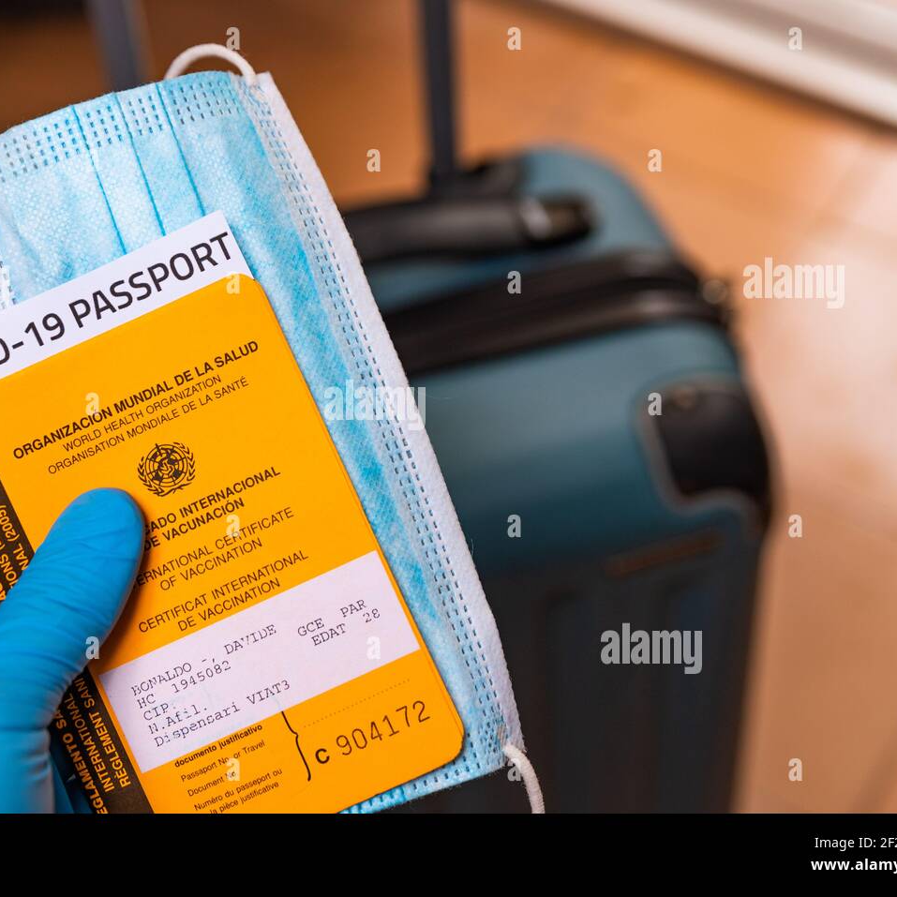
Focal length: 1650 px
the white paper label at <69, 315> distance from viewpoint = 38.7 cm.
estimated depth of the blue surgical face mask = 40.1 cm.
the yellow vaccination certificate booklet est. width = 9.2 cm.
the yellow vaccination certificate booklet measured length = 14.1 cm.
